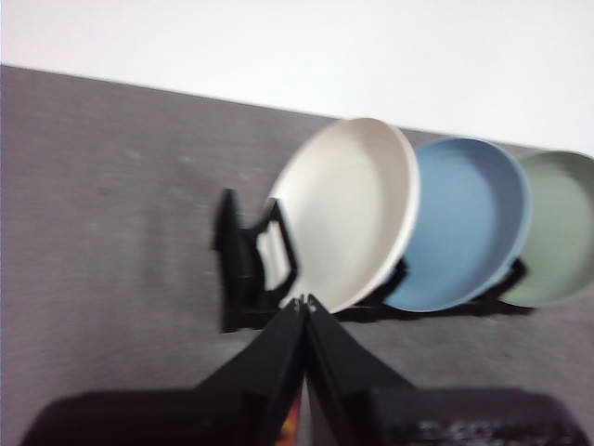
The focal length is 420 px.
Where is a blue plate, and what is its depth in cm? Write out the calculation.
Pixel: (475, 211)
Edges: (447, 308), (482, 141)
Apparent span = √((482 - 447)² + (308 - 141)²) = 171 px
True span ≈ 18.8 cm
Distance = focal length · true span / apparent span = 420 · 18.8 / 171 = 46.2 cm
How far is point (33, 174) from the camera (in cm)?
48.0
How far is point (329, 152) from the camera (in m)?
0.469
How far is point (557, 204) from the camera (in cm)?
53.9
